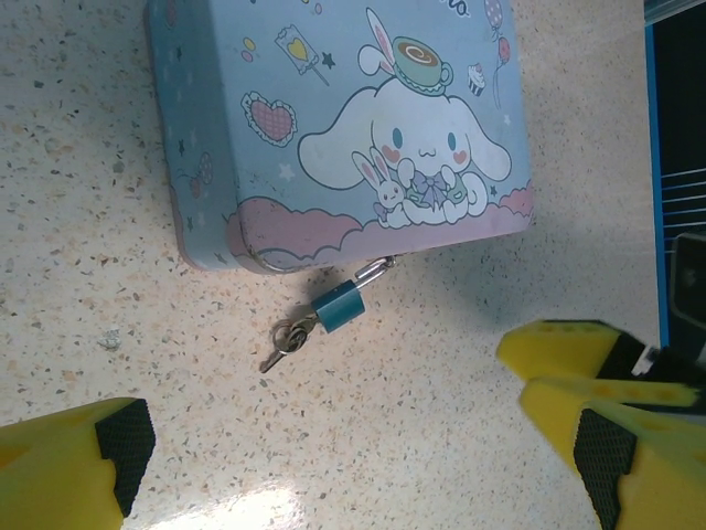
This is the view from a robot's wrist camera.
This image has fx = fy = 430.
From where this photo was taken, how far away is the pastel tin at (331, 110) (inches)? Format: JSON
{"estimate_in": 6.0}
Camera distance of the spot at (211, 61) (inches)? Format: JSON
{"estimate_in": 5.3}
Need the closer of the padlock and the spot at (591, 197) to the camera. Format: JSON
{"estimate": "padlock"}
